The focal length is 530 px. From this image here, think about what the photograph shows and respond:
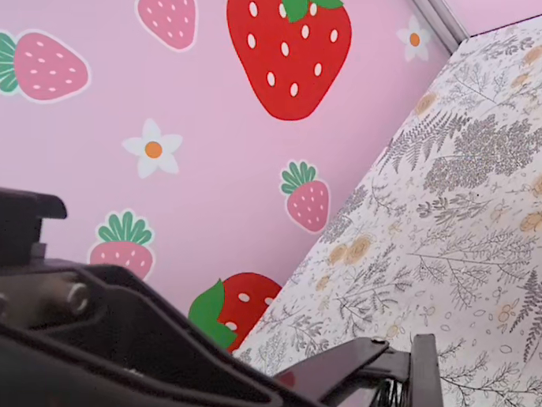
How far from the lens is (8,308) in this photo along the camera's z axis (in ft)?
0.401

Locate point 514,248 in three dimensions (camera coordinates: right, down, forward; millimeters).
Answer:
(188, 32, 381)

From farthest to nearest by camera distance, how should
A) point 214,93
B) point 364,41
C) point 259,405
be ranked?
point 364,41 → point 214,93 → point 259,405

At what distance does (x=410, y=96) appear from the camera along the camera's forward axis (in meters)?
0.799

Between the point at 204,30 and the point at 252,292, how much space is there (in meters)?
0.314

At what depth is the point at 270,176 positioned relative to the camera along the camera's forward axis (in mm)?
740

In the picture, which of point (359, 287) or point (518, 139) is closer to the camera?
point (518, 139)

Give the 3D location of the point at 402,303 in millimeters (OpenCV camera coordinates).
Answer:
(116, 83, 457)

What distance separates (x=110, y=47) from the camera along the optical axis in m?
0.679

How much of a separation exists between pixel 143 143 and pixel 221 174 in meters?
0.093

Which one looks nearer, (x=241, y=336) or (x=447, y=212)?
(x=447, y=212)

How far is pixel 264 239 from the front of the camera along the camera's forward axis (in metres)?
0.741

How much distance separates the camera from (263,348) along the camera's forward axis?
0.614 meters

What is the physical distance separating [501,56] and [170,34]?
39.6cm

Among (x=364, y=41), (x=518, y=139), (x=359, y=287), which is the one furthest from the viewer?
(x=364, y=41)

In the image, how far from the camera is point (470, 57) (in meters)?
0.690

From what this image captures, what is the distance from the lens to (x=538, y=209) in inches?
15.24

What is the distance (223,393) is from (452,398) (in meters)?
0.269

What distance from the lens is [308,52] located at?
74.7 centimetres

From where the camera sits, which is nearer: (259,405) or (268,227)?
(259,405)

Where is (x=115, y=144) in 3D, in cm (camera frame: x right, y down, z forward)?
(-16.6, -6.1, 68.4)

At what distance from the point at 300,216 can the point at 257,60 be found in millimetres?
198

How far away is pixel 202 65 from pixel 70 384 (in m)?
0.640
